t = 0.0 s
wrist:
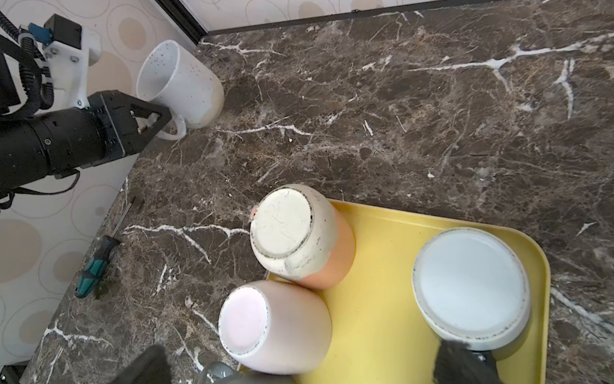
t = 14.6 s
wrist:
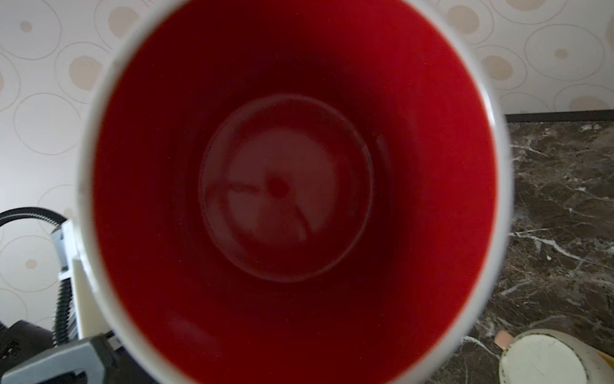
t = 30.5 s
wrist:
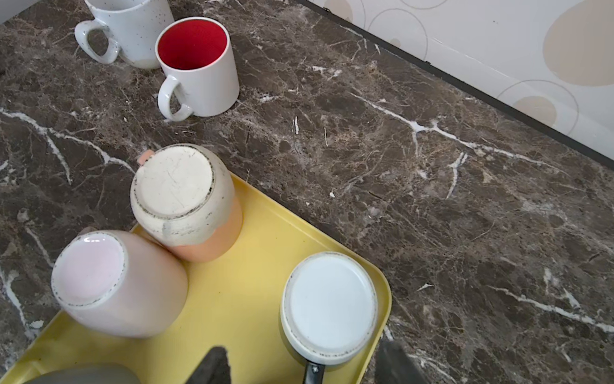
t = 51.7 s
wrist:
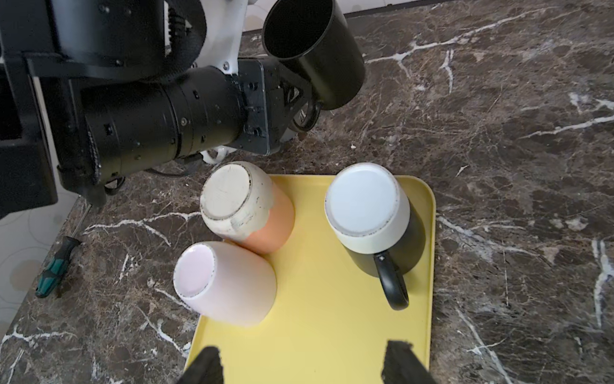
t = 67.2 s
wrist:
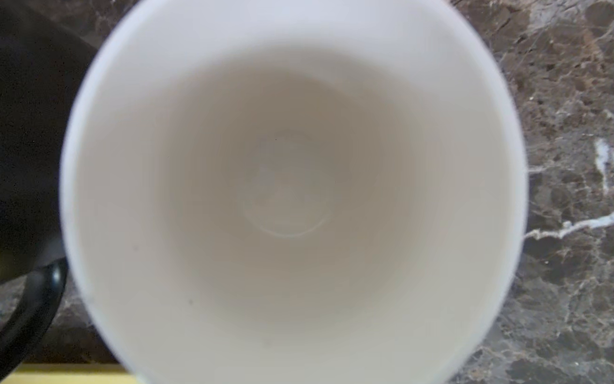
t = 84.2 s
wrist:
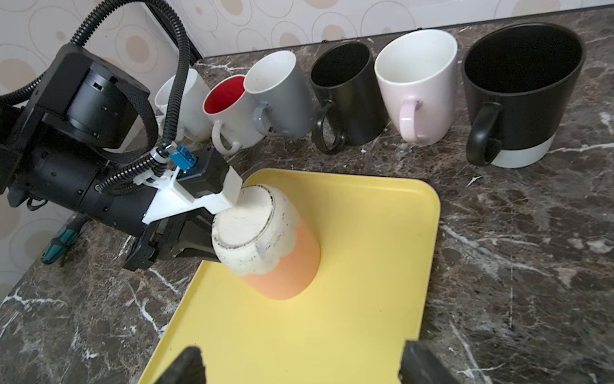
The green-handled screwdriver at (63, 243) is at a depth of 0.557 m.
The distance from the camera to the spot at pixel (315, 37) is 0.658 m.
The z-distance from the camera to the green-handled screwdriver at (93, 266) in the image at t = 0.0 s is 0.529 m.
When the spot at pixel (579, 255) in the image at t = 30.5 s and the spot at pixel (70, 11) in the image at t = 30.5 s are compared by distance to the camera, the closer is the spot at pixel (579, 255) in the image at t = 30.5 s.
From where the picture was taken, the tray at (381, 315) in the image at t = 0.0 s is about 0.320 m away.
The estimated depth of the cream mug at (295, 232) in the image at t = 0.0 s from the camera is 0.291 m.
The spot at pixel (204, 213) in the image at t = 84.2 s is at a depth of 0.329 m.
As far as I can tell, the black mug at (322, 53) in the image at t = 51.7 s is 0.285 m from the camera.
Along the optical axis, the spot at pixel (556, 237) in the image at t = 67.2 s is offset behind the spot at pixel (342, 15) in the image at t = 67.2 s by 0.108 m.
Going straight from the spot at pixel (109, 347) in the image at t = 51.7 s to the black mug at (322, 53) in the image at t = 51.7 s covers 0.475 m.
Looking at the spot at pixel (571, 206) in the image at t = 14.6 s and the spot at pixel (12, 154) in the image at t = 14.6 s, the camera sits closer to the spot at pixel (571, 206) in the image at t = 14.6 s.
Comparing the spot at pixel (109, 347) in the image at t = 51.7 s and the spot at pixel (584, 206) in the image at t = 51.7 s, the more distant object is the spot at pixel (109, 347) in the image at t = 51.7 s.
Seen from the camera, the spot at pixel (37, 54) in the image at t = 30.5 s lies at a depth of 0.451 m.
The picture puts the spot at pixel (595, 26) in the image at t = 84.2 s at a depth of 0.377 m.
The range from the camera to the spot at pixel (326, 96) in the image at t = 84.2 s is 0.373 m.
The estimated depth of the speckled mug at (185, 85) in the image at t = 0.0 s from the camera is 0.390 m.
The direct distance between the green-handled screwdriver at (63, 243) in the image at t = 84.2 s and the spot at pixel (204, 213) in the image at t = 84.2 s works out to 0.401 m.
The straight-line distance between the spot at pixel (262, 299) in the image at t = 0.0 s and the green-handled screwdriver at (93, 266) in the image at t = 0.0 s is 0.415 m.
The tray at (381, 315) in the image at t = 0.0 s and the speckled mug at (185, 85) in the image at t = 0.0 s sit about 0.339 m from each other.
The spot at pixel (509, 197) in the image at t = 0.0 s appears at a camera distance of 0.310 m.
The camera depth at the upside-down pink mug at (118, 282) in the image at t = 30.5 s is 0.227 m.
